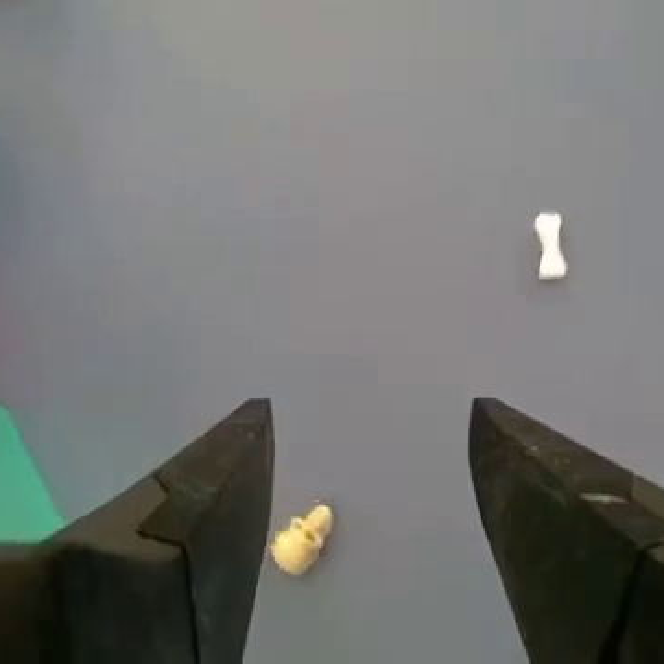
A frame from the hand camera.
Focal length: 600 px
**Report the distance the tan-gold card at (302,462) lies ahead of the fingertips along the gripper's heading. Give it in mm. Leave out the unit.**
Can't see any tan-gold card.

**Point to a cream trinket, then give the depth in mm.**
(303,541), 201 millimeters

**Find the white bone trinket. Give the pixel, then the depth in mm.**
(552,248), 219 millimeters

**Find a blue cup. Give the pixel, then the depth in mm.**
Not visible.

